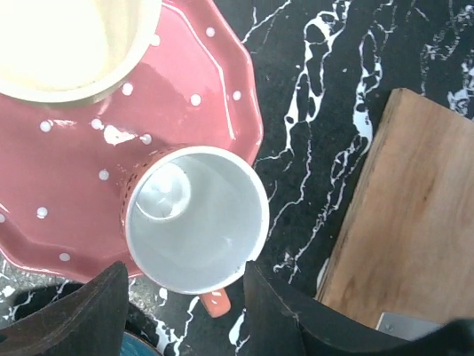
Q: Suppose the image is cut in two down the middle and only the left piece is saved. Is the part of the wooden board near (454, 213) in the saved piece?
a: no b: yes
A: a
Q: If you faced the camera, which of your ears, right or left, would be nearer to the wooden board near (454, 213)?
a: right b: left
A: b
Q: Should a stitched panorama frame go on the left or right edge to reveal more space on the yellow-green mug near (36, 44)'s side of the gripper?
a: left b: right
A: a
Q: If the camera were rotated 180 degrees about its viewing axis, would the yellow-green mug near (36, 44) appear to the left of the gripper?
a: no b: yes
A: a
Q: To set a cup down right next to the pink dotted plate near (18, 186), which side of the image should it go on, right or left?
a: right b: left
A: b
